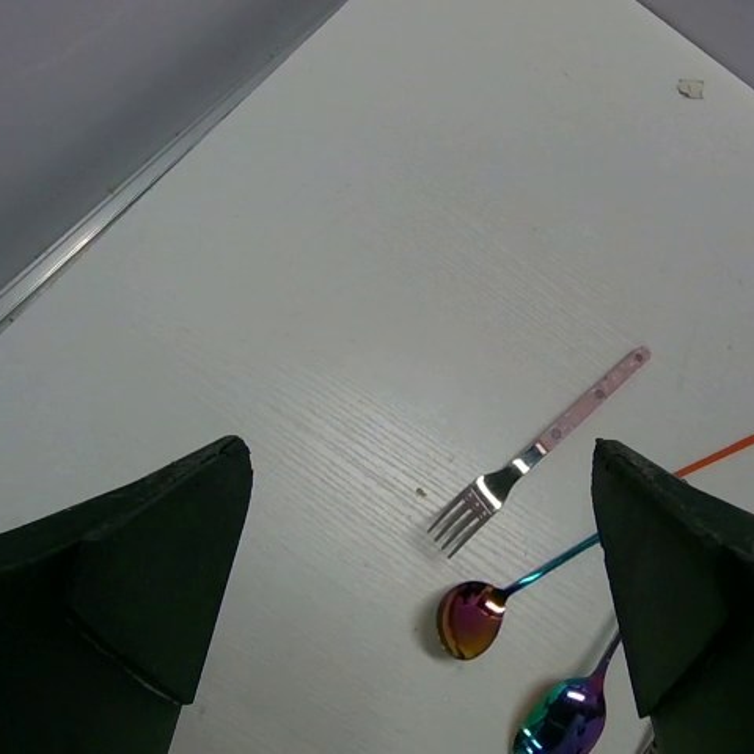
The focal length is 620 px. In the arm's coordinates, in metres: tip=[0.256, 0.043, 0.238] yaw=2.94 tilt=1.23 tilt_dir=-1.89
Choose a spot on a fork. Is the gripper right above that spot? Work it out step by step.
Fork: at (475, 506)
Where the gripper would land: (316, 535)
Gap right in the image ≈ 0.097 m
Gap up in the image ≈ 0.021 m
Image right, in the arm's axes = (cos(yaw), sin(yaw)) = (cos(2.94), sin(2.94)) = (-0.980, 0.200)
Image up, in the arm's axes = (-sin(yaw), cos(yaw)) = (-0.200, -0.980)
Move = gap right × image right + gap up × image up = 0.097 × (-0.980, 0.200) + 0.021 × (-0.200, -0.980) = (-0.099, -0.001) m
New position = tip + move = (0.256, 0.043) + (-0.099, -0.001) = (0.157, 0.042) m
Length of the move = √((-0.099)² + (-0.001)²) = 0.099 m
Lined up (within 0.02 m)? 0.099 ≥ 0.02, so no
